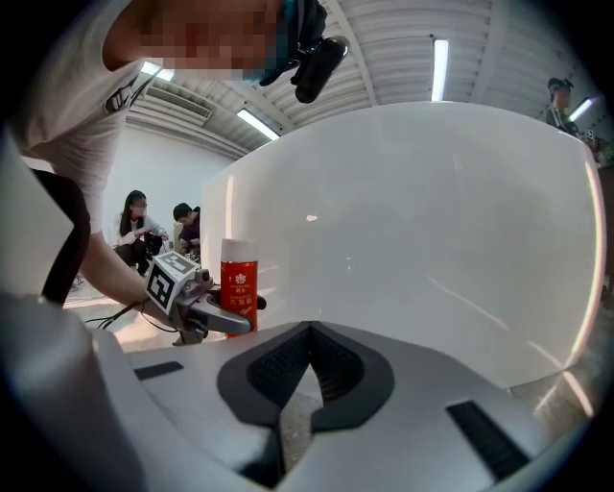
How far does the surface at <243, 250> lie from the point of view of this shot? Approximately 192 millimetres
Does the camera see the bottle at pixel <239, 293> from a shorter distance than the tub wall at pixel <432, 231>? Yes
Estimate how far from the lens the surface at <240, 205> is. Approximately 449 millimetres
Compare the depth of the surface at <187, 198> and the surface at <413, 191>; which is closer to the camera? The surface at <413, 191>
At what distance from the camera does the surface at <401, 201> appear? Approximately 242 millimetres
